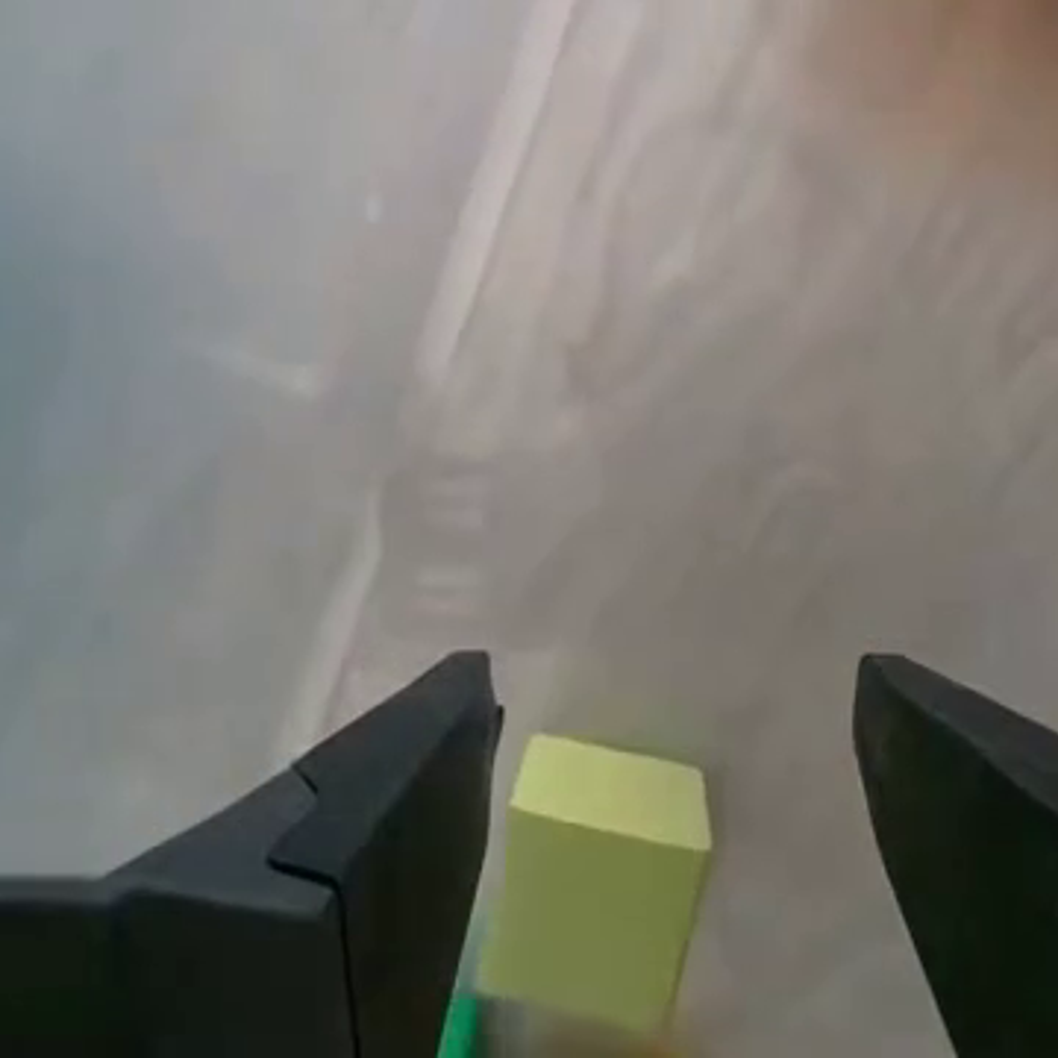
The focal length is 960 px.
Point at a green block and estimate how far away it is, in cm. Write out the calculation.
Pixel: (606, 812)
Opposite edges: (505, 864), (695, 907)
Size in the image = sqrt((695 - 505)**2 + (907 - 864)**2) = 195 px
True size ~ 2.7 cm
Distance from the camera = focal length * true size / size in the image = 960 * 2.7 / 195 = 13.3 cm
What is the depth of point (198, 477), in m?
0.163
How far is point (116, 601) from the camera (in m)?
0.167
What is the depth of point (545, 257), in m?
0.152
